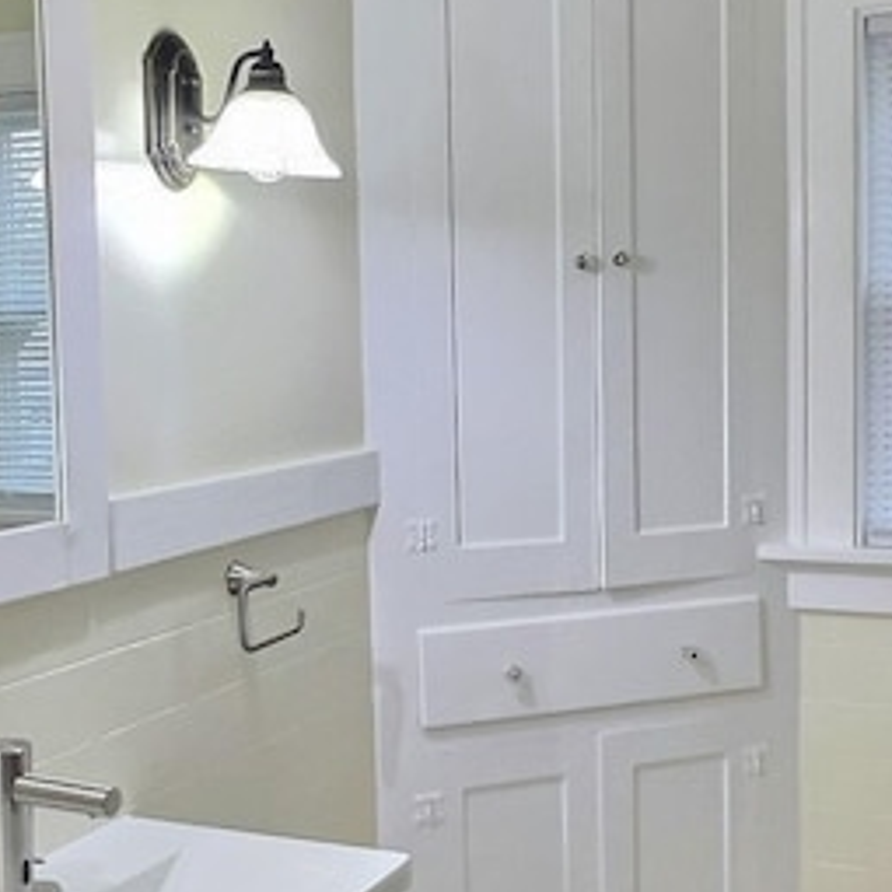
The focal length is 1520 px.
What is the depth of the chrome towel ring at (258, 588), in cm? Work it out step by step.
Opposite edges: (252, 566), (252, 657)
Actual span ≈ 13.6 cm
Span in pixels = 657 - 566 = 91 px
Depth = focal length * actual span / span in pixels = 1520 * 13.6 / 91 = 227.2 cm
